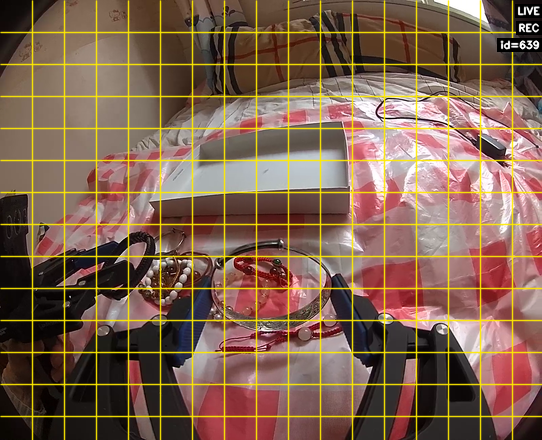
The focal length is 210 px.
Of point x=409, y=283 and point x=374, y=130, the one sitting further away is point x=374, y=130.
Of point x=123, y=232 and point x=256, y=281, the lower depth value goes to point x=256, y=281.
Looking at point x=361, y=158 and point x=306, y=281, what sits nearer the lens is point x=306, y=281.
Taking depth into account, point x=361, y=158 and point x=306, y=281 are 196 mm apart.
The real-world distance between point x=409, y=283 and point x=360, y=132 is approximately 285 mm.
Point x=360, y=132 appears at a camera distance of 321 mm.
